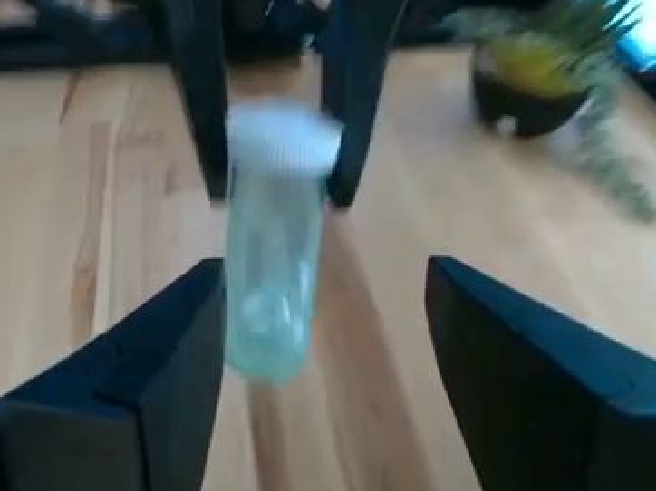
What lateral offset separates the teal-green medicine bottle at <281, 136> from the gripper's fingertips? In meters, please. Just the number. Use signs: + is right.
-0.010
How far ahead, along the approach direction, is the teal-green medicine bottle from the gripper fingers? In meters, please. Just the number.
0.006
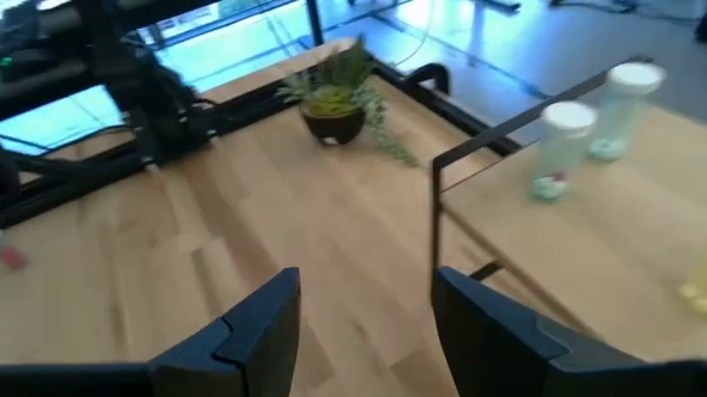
What lateral offset separates the white cap at <637, 78> from the gripper's fingertips? In meters, please. Just the number. Positive means right.
+0.171
How far ahead, along the approach direction, is the white cap at <637, 78> from the gripper fingers? In meters, please. Just the number.
0.151
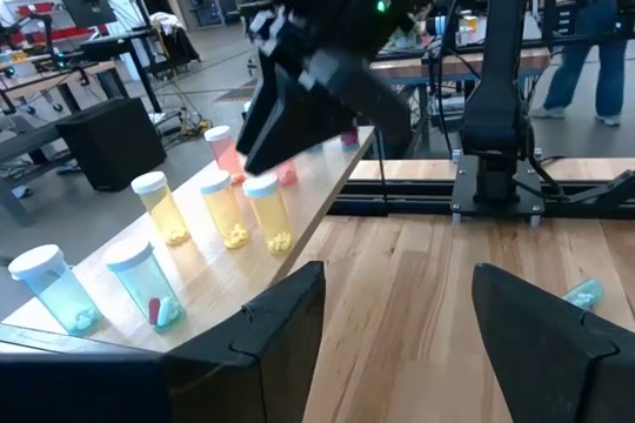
What lateral offset separates the white cap at <148, 182> from the gripper's fingertips? In meters, please. Just the number. Positive means right.
-0.192
How far ahead, along the approach direction, is the pink bottle at <219, 139> from the gripper fingers? In meters, please. Just the number.
0.297
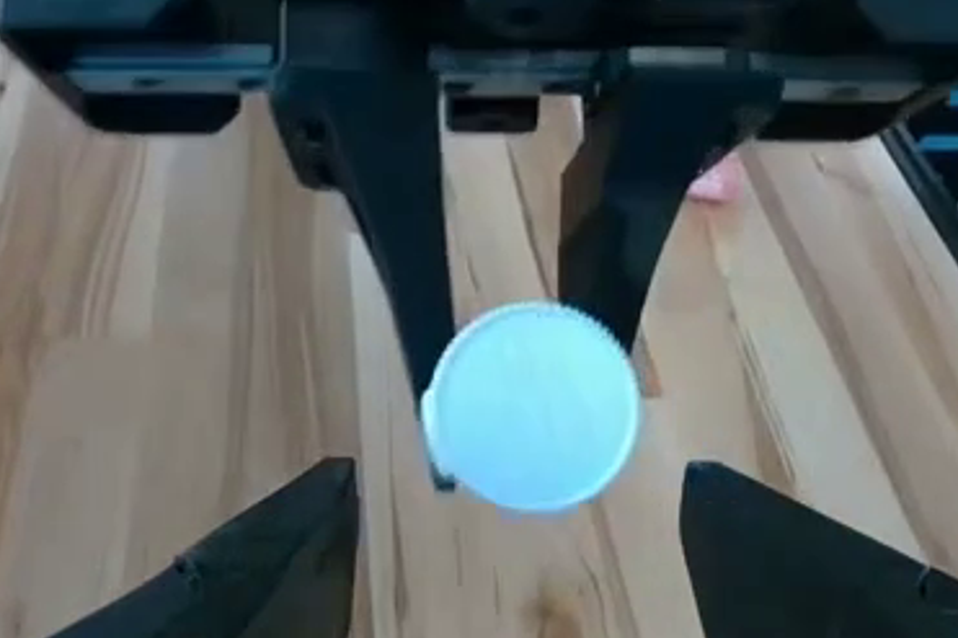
What lateral offset separates the white cap from the gripper's fingertips? In meters, please. Just the number. Use signs: + is right.
-0.001
